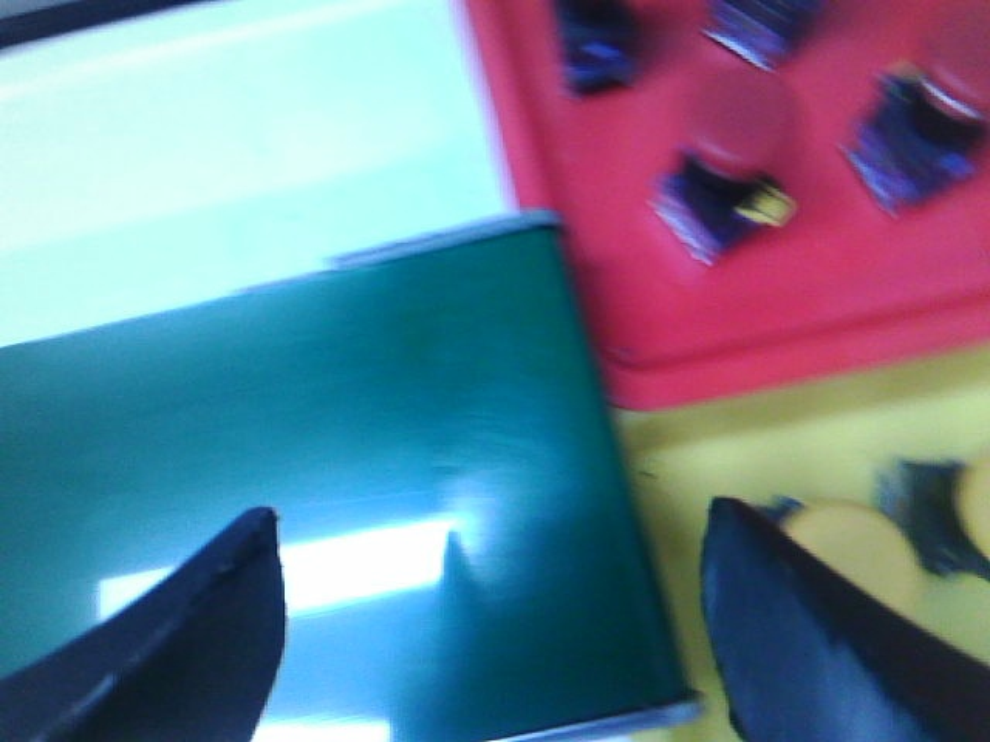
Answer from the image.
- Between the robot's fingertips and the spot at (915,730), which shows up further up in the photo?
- The robot's fingertips
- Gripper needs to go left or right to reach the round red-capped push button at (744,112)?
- Right
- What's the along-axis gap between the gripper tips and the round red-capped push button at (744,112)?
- 162 millimetres
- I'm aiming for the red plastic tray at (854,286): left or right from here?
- Right
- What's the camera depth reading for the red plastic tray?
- 309 millimetres
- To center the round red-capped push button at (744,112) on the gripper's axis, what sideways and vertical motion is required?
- 78 millimetres right, 57 millimetres up
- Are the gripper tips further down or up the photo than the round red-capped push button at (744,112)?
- Down
